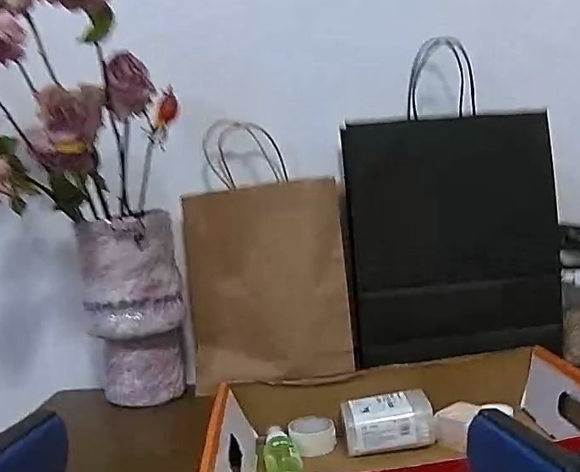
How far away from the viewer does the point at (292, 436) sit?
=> 58.7 cm.
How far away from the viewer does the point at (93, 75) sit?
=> 83.9 cm.
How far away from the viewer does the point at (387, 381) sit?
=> 62.3 cm.
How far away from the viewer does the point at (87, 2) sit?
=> 55.2 cm.
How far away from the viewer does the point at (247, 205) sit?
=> 80.0 cm.
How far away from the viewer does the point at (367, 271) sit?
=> 74.2 cm.
